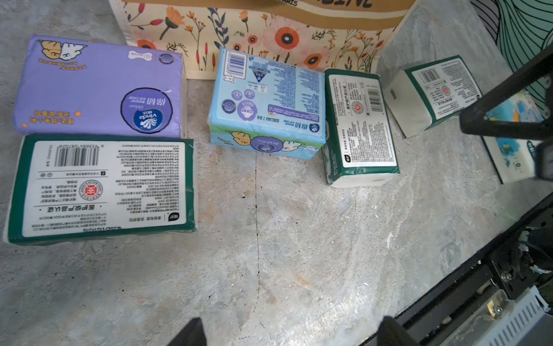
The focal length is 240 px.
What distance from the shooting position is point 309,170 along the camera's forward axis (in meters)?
0.34

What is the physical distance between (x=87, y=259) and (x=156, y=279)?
6.9 centimetres

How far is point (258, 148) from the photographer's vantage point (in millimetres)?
319

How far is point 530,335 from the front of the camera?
1.120 feet

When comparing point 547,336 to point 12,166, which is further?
point 547,336

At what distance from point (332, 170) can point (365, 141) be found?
0.176ft

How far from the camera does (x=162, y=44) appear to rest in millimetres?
318

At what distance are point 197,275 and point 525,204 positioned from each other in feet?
1.86

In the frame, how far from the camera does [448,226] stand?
1.207 ft

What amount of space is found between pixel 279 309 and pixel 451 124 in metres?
0.42

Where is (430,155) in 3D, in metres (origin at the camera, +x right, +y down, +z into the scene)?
(0.260, -0.027, 0.399)

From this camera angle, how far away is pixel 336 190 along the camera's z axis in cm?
34.0

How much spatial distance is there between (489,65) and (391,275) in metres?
0.51

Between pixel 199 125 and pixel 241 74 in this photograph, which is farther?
pixel 199 125

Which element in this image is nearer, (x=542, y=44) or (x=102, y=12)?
(x=102, y=12)

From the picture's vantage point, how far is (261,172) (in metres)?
0.32

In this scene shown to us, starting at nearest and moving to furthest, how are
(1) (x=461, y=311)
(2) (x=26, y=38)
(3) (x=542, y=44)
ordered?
1. (2) (x=26, y=38)
2. (1) (x=461, y=311)
3. (3) (x=542, y=44)

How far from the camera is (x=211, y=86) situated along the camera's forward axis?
343 millimetres

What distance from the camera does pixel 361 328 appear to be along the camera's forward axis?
0.29 metres

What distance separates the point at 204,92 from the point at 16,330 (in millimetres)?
294

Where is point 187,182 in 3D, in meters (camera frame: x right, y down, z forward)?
(-0.085, 0.009, 0.243)

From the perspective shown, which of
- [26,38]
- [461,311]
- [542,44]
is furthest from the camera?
[542,44]

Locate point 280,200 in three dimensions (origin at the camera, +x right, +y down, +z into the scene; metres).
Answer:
(0.006, 0.034, 0.318)
